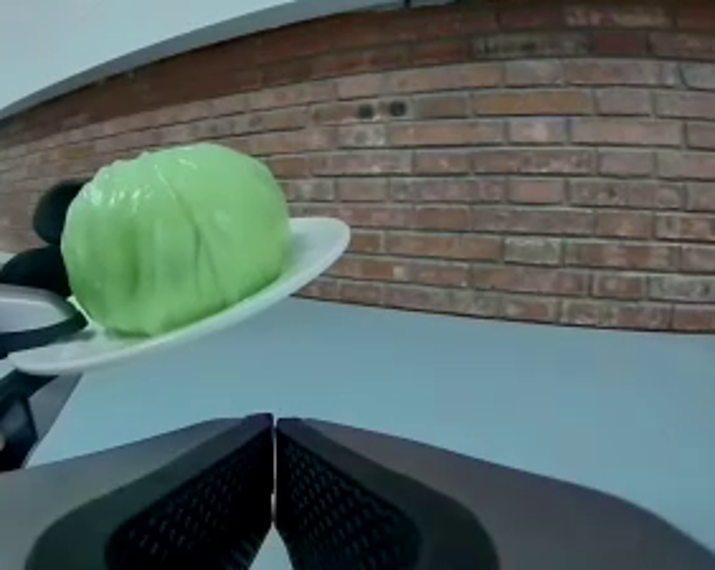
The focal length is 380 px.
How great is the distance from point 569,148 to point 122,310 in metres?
0.79

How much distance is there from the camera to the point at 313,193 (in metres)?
0.85

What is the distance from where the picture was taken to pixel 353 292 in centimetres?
87.9

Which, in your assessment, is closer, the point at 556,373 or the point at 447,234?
the point at 556,373

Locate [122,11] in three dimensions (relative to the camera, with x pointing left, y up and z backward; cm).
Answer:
(61.7, 74.5, -74.6)

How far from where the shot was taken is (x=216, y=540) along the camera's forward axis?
0.08 metres

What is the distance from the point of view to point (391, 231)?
822 mm

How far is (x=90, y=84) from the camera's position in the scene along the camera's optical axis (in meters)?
0.99

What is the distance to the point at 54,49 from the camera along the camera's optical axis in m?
0.86

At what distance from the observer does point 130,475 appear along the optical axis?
0.232 ft

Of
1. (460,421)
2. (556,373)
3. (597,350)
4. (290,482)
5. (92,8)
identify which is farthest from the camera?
(92,8)

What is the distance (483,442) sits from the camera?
42.6 cm

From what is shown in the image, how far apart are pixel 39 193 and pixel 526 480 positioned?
179.2cm

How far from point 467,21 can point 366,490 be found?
2.789ft

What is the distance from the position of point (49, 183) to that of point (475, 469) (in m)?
1.70

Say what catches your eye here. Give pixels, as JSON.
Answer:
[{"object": "cabbage", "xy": [176, 236]}, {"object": "plate", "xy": [300, 262]}]

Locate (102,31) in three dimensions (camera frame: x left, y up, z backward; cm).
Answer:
(70.8, 72.1, -78.3)
